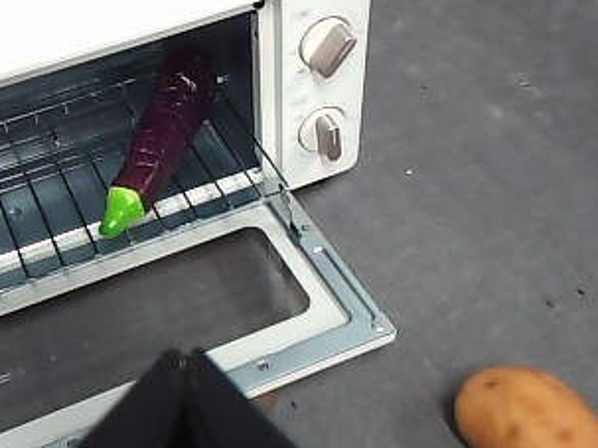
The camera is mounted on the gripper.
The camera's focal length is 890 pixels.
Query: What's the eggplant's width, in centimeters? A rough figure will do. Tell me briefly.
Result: I'd put it at 4 cm.
